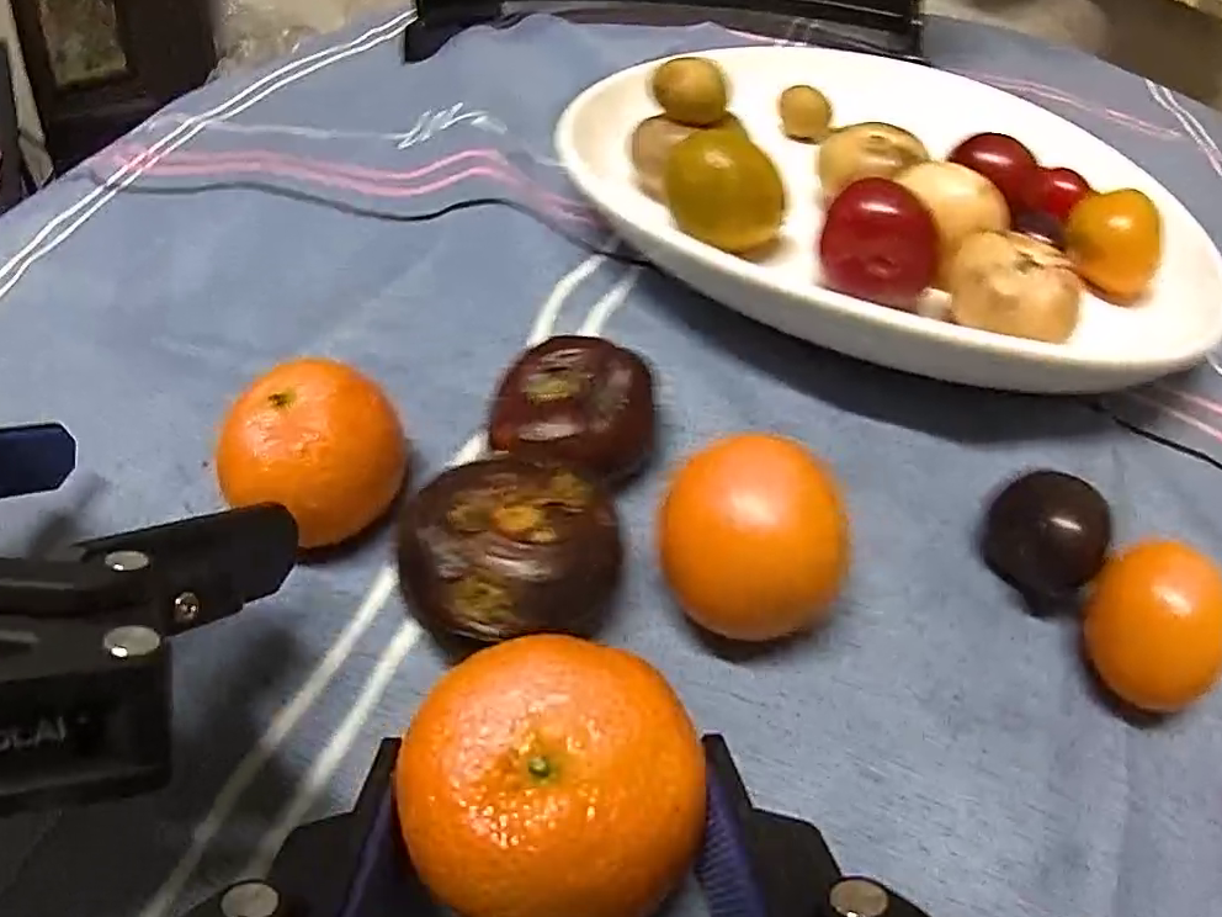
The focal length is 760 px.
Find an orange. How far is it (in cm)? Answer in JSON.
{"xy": [551, 770], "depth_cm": 9.2}
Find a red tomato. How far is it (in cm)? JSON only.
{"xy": [878, 236], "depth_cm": 17.8}
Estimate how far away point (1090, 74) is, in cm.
38.1
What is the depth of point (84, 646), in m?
0.075
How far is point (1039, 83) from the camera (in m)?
0.363
